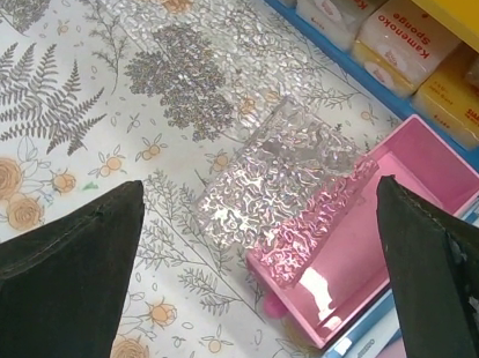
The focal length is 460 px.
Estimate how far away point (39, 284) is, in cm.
8.1
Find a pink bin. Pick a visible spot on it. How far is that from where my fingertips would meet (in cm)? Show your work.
Where the fingertips would meet: at (259, 191), depth ~ 14.9 cm
Pink bin: at (347, 275), depth ~ 36.3 cm
Ahead = object depth - fingertip depth = 36.3 - 14.9 = 21.4 cm
Right of the fingertips ~ 6.8 cm
Down from the fingertips ~ 9.5 cm
Straight-line distance = sqrt(ahead**2 + right**2 + down**2) = sqrt(21.4**2 + 6.8**2 + 9.5**2) = 24.4 cm
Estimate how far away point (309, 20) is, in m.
0.442
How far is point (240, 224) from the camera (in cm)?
28.4
